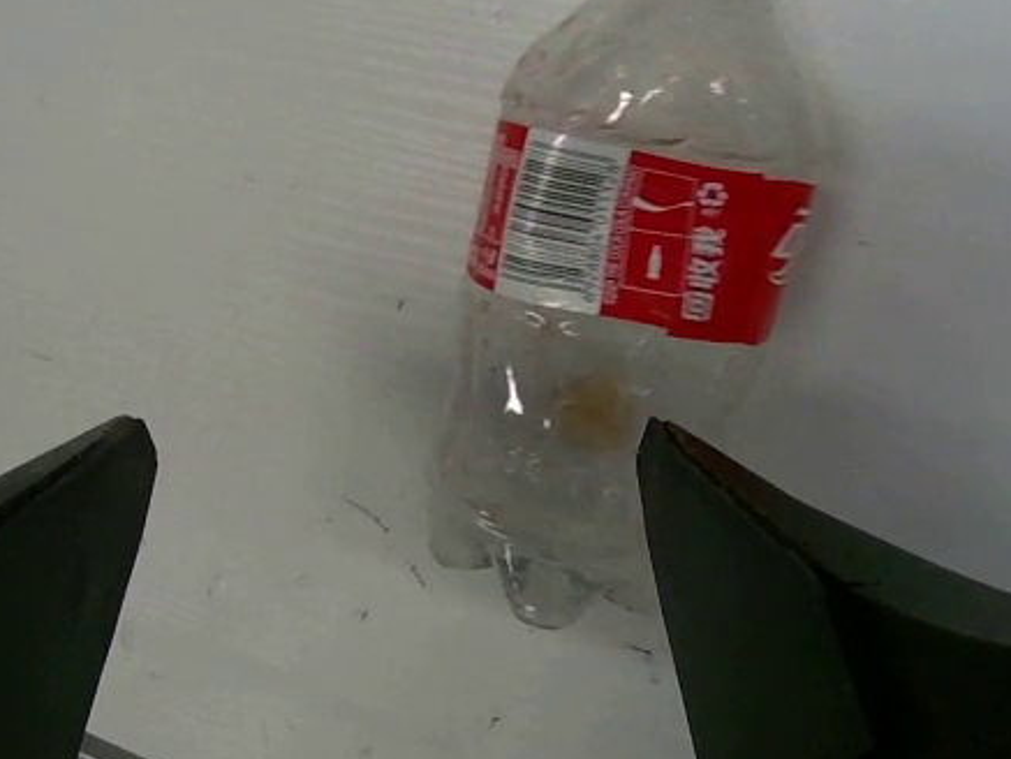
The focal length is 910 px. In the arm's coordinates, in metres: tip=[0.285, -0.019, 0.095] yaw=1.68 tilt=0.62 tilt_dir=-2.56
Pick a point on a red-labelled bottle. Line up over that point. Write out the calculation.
Red-labelled bottle: pixel (655, 160)
Where the gripper would land: (459, 362)
Error right in the image: about 0.035 m
Error up in the image: about 0.041 m
Image right, in the arm's axes = (cos(yaw), sin(yaw)) = (cos(1.68), sin(1.68)) = (-0.109, 0.994)
Image up, in the arm's axes = (-sin(yaw), cos(yaw)) = (-0.994, -0.109)
Move = error right * image right + error up * image up = 0.035 * (-0.109, 0.994) + 0.041 * (-0.994, -0.109) = (-0.045, 0.030) m
Target = tip + move = (0.285, -0.019) + (-0.045, 0.030) = (0.240, 0.011) m
Length of the move = sqrt((-0.045)^2 + 0.030^2) = 0.054 m
Lined up already (within 0.02 m)? 0.054 >= 0.02, so no
